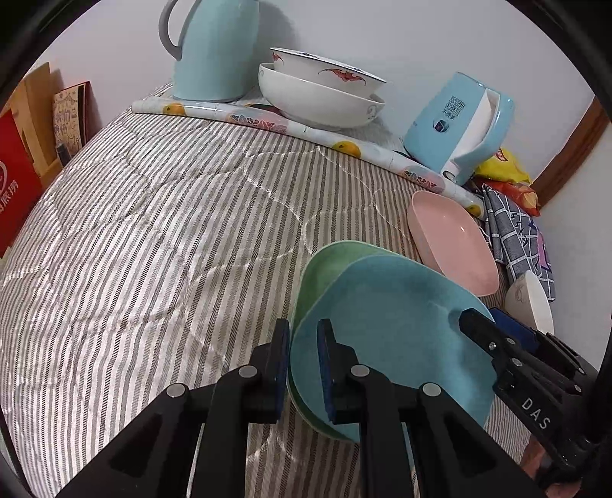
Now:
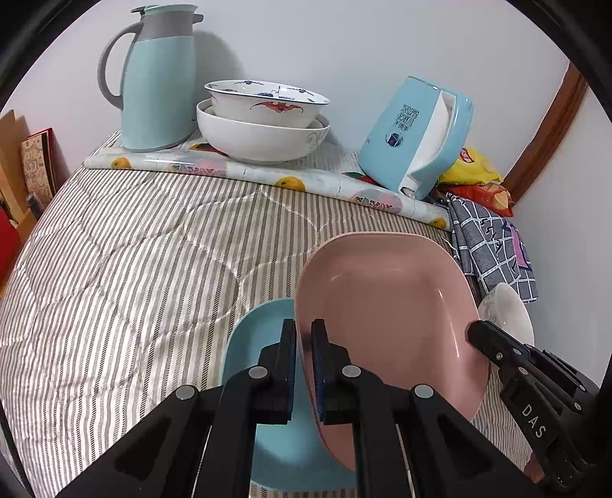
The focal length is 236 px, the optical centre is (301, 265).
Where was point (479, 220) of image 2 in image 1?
[510, 213]
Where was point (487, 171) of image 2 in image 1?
[519, 171]
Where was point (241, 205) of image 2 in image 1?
[301, 159]
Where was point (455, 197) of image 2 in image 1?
[491, 188]
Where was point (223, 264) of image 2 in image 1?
[285, 206]
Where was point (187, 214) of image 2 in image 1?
[247, 158]
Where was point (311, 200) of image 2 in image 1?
[365, 167]
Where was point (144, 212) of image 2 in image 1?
[200, 153]
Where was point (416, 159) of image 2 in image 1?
[459, 146]
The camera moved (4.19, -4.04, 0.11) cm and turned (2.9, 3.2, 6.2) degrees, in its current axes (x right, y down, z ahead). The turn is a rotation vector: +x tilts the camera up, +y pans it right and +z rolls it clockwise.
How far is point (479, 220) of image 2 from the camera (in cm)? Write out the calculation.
In image 1: (510, 213)
Lens distortion: too large to triangulate
Estimated depth: about 31.6 cm
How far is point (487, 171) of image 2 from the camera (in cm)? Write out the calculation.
In image 1: (519, 171)
Lens distortion: too large to triangulate
Estimated depth: about 34.7 cm
